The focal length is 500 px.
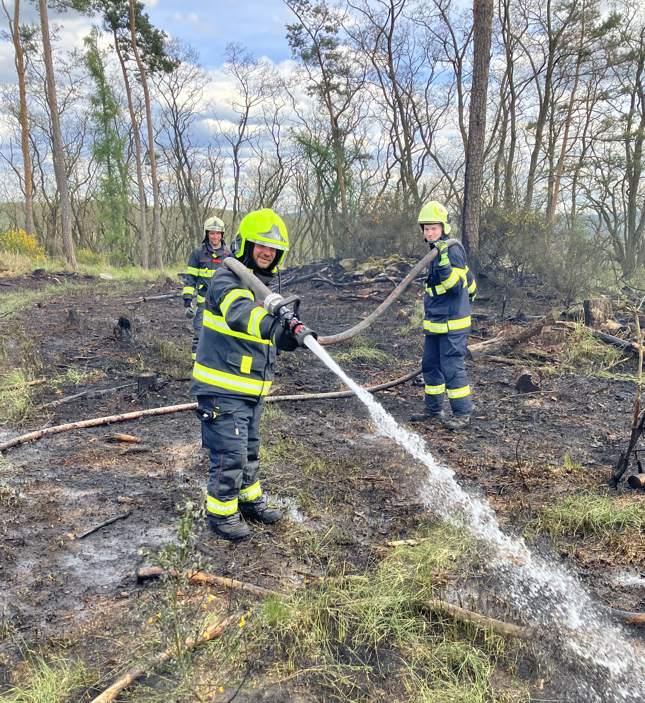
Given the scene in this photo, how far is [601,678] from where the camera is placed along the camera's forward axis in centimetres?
233

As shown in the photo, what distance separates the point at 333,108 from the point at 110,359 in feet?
69.7

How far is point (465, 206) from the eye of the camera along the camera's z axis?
11.6 meters

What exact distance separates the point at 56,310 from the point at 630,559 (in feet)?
40.0

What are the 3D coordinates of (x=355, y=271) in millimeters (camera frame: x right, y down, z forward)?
(1062, -2551, 15929)

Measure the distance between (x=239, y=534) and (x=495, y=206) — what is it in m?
12.4

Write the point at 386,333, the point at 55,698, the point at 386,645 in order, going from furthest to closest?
the point at 386,333
the point at 386,645
the point at 55,698

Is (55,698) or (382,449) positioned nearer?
(55,698)

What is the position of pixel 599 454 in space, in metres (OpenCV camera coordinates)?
(2.63, 0.98, 4.78)

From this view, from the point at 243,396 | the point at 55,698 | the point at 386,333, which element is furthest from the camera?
the point at 386,333

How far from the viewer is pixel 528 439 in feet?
17.2

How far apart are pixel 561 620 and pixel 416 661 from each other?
885mm

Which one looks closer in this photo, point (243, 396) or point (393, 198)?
point (243, 396)

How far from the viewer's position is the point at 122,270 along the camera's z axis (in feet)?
69.6

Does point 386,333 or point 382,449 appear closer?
point 382,449

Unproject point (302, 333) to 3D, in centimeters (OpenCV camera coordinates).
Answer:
(-12, -11, 304)

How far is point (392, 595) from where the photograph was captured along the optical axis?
2740 mm

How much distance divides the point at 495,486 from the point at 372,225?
13.9 meters

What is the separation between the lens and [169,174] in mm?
35228

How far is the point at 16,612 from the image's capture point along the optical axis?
104 inches

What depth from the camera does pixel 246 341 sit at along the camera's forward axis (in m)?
3.26

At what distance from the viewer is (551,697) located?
221 centimetres

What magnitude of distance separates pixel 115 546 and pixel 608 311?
9.19m
